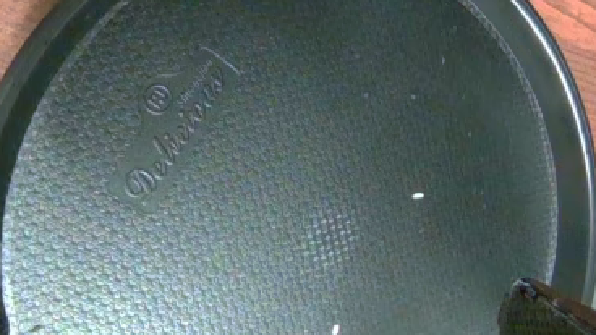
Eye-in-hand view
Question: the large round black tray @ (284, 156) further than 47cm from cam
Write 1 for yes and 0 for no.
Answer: 0

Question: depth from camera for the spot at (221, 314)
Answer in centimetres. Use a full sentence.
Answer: From where the picture was taken, the spot at (221, 314) is about 26.9cm away.

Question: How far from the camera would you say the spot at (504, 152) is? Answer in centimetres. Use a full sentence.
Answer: In camera coordinates, the spot at (504, 152) has a depth of 33.8cm.

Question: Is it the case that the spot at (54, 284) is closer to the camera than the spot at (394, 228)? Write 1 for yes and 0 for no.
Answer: 1

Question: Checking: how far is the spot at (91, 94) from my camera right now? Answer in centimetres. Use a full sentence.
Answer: The distance from the camera to the spot at (91, 94) is 23.5cm.

